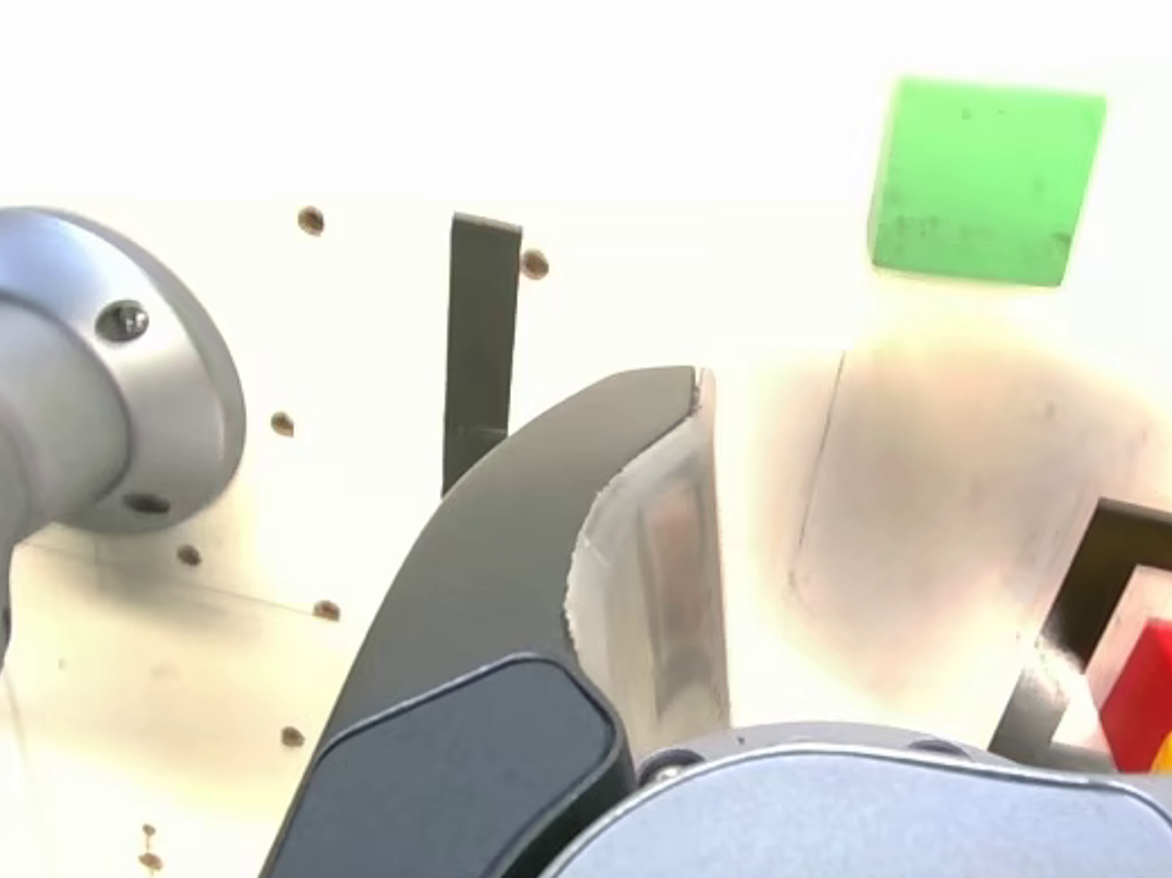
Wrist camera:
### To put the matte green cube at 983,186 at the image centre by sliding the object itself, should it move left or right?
left

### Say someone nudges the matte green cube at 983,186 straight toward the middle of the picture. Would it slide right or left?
left

